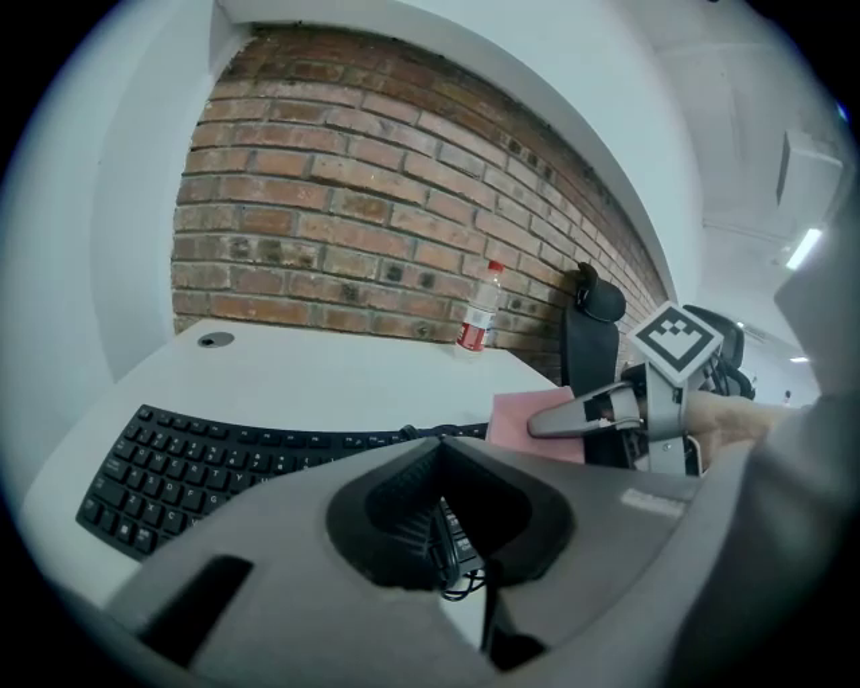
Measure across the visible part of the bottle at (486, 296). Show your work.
True span ≈ 21.3 cm
Opposite edges: (466, 357), (498, 262)
Span in pixels = √((498 − 466)² + (357 − 262)²) = 100 px
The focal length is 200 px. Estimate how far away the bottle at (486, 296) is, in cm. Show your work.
Distance = focal length × true span ÷ span in pixels = 200 × 21.3 ÷ 100 = 42.6 cm
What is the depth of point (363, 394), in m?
0.26
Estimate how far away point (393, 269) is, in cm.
41.9
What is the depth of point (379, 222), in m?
0.37
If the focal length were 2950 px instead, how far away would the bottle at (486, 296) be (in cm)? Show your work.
Distance = focal length × true span ÷ span in pixels = 2950 × 21.3 ÷ 100 = 628.4 cm
